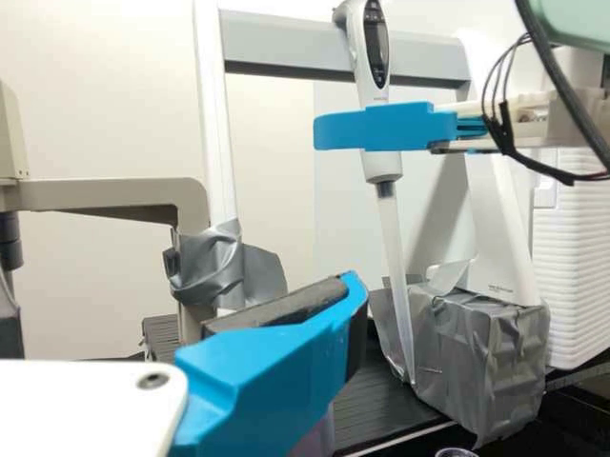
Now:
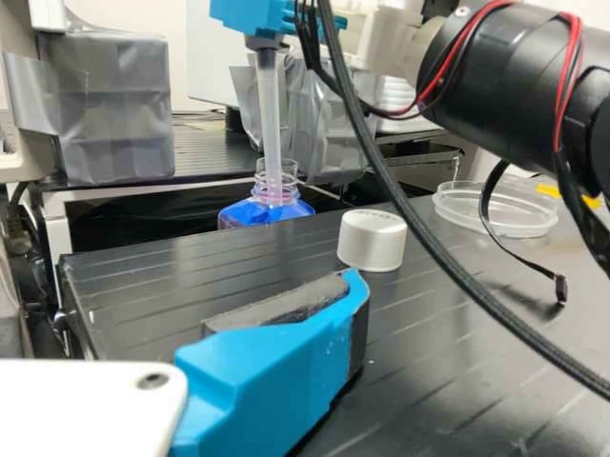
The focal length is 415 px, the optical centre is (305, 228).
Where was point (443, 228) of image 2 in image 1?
out of view
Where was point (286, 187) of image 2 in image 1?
out of view
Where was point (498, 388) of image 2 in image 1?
out of view
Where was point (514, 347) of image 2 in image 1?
out of view
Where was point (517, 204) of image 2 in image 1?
out of view
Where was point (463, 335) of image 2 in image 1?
out of view
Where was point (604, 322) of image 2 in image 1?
out of view
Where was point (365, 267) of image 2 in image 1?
out of view
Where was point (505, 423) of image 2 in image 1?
out of view
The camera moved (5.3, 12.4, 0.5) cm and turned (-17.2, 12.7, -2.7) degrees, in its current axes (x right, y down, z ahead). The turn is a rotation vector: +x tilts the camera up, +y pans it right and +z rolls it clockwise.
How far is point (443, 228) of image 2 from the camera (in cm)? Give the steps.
Match in image 1: out of view, so can't triangulate
Depth ~ 31.6 cm
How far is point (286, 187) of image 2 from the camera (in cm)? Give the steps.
Match in image 1: out of view, so can't triangulate
Depth ~ 33.3 cm
